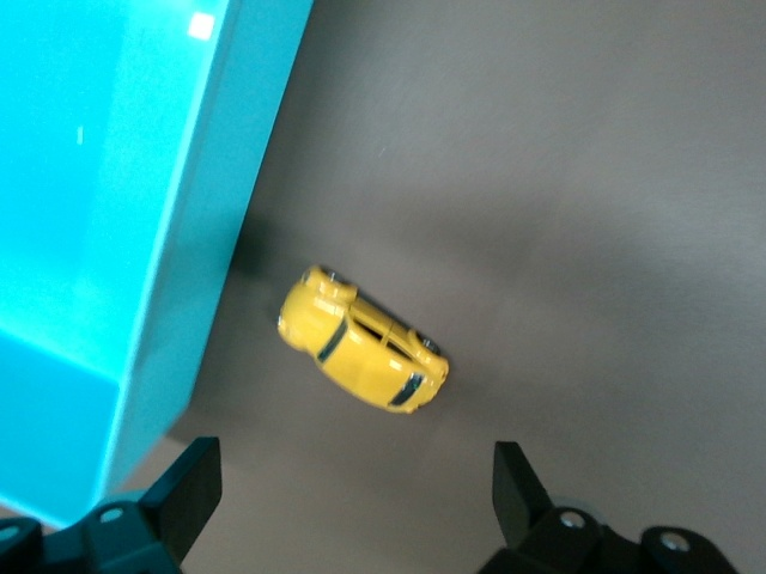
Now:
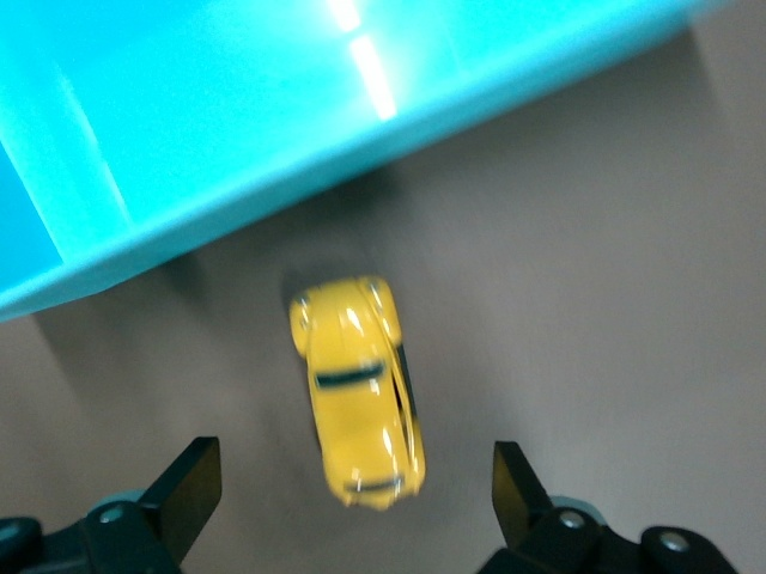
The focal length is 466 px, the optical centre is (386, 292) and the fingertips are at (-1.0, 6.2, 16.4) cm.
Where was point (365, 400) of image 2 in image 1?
[352, 349]
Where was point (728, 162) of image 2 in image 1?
out of view
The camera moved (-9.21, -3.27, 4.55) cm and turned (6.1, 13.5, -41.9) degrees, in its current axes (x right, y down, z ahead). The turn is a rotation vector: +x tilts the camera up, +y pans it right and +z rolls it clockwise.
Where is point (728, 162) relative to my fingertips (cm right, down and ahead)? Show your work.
Same point in image 1: out of view, so can't triangulate
Depth by eye ≈ 21.1 cm
Right of the camera ≈ 15.7 cm
Down from the camera ≈ -6.0 cm
From the fingertips = (right, down, depth) - fingertips = (15.7, -6.0, 21.1) - (-1.0, 6.2, 16.4) = (16.7, -12.2, 4.7) cm
Would closing now pinch that exact spot? no
